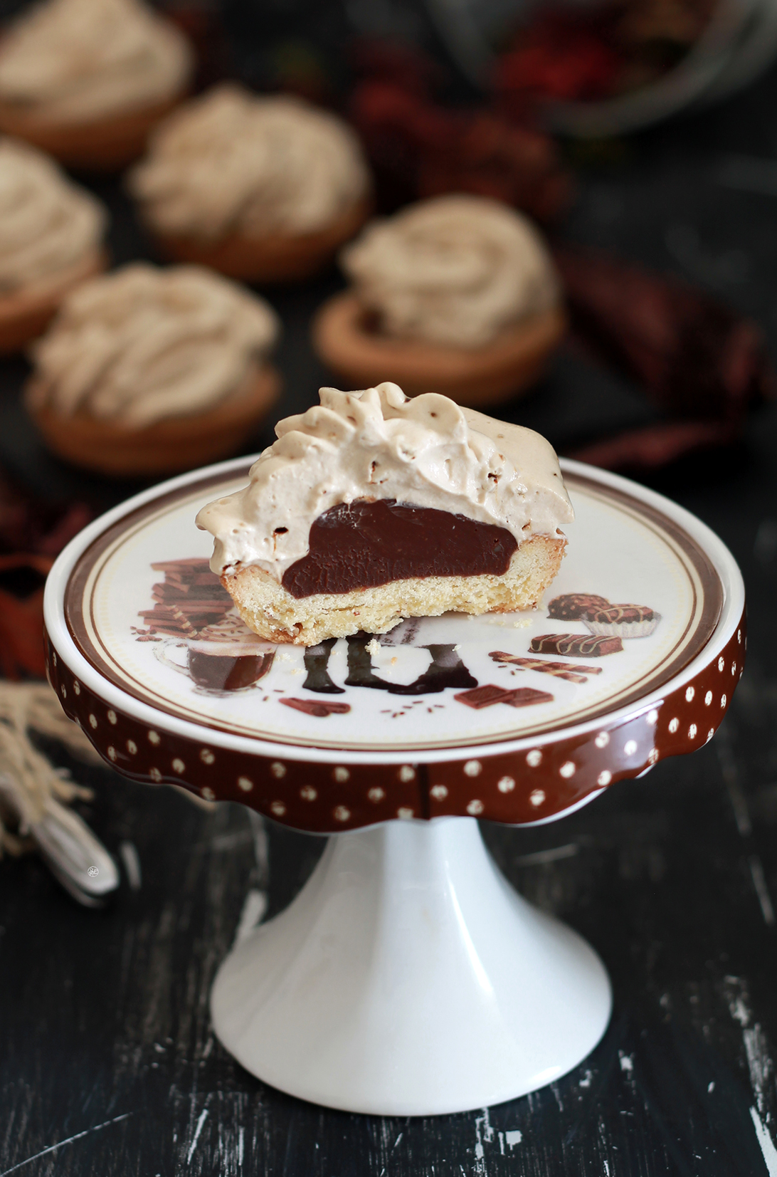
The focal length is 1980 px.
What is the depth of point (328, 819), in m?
0.381
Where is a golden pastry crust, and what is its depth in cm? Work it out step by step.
Location: (390, 597)
Endpoints: (242, 618), (557, 571)
Size in the image = sqrt((557 - 242)**2 + (618 - 571)**2) = 318 px
Physical size ~ 6.7 cm
Depth = focal length * physical size / size in the image = 1980 * 6.7 / 318 = 41.7 cm
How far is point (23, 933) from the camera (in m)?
0.512
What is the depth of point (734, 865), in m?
0.530
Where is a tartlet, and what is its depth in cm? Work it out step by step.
Location: (387, 517)
Endpoints: (214, 545), (563, 488)
Size in the image = sqrt((563 - 214)**2 + (545 - 488)**2) = 354 px
Physical size ~ 7.3 cm
Depth = focal length * physical size / size in the image = 1980 * 7.3 / 354 = 40.8 cm
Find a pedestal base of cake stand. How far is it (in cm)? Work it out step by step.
Location: (412, 980)
Endpoints: (214, 983), (605, 980)
Size in the image = sqrt((605 - 214)**2 + (983 - 980)**2) = 391 px
Physical size ~ 9.0 cm
Depth = focal length * physical size / size in the image = 1980 * 9.0 / 391 = 45.6 cm
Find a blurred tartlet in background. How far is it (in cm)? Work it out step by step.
Location: (154, 371)
Endpoints: (27, 409), (279, 333)
Size in the image = sqrt((279 - 27)**2 + (409 - 333)**2) = 263 px
Physical size ~ 9.3 cm
Depth = focal length * physical size / size in the image = 1980 * 9.3 / 263 = 70.0 cm
